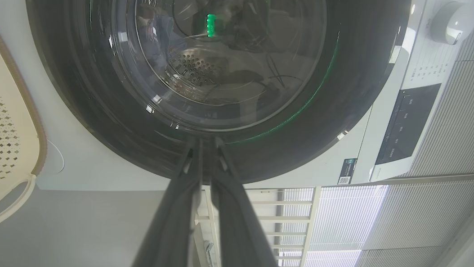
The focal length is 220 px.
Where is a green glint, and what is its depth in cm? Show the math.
Location: (212, 22)
Edges: (209, 37), (211, 14)
Size in pixels = sqrt((211 - 209)^2 + (37 - 14)^2) = 23 px
Actual size: about 3.6 cm
Depth = focal length * actual size / size in pixels = 220 * 3.6 / 23 = 34.4 cm
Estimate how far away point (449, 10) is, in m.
0.30
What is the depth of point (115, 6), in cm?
33.0
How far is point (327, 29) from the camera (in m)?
0.30
